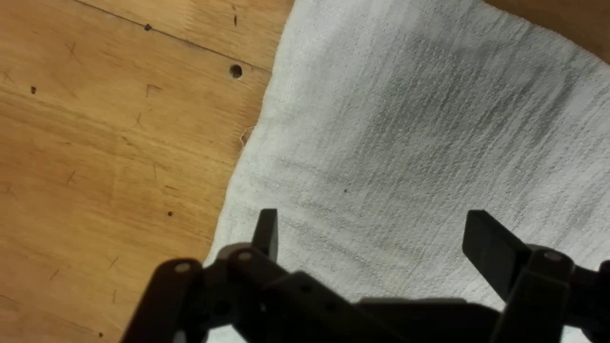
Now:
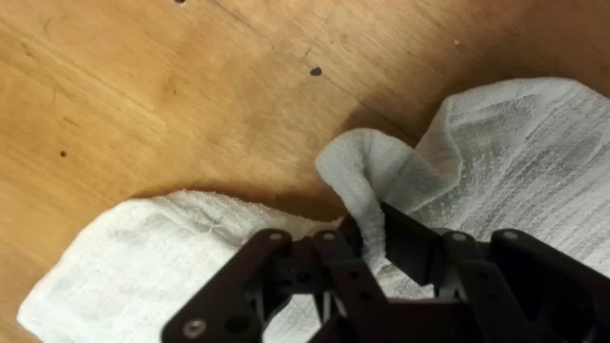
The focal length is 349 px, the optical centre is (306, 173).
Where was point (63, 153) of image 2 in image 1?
[170, 213]
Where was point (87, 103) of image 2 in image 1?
[181, 170]
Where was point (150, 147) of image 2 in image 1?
[237, 193]
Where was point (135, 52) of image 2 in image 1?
[210, 123]
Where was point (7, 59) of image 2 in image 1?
[113, 152]
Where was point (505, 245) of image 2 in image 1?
on the gripper
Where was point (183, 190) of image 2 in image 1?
hidden
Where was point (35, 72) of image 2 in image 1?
[136, 156]
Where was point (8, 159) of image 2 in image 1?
[129, 227]
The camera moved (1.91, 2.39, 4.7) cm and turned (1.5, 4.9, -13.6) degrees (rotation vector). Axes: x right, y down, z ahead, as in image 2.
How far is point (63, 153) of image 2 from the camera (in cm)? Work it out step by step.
In image 1: (170, 213)
Lens distortion: small
With the camera's turn undone = (170, 213) rotated by (-1.5, -4.9, 13.6) degrees = (127, 186)
Shift in x = 127 − 63 = 64 px
Pixels from centre = 127 − 306 = -179 px
Depth = (focal length × move right − pixels from centre × move ahead) / shift = (349 × 1.91 − (-179) × 4.7) / 64 = (666.59 − (-841.3)) / 64 = 1507.89 / 64 = 23.6 cm
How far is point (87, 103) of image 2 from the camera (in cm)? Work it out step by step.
In image 1: (181, 170)
Lens distortion: small
With the camera's turn undone = (181, 170) rotated by (-1.5, -4.9, 13.6) degrees = (150, 145)
Shift in x = 150 − 87 = 63 px
Pixels from centre = 150 − 306 = -156 px
Depth = (focal length × move right − pixels from centre × move ahead) / shift = (349 × 1.91 − (-156) × 4.7) / 63 = (666.59 − (-733.2)) / 63 = 1399.79 / 63 = 22.2 cm
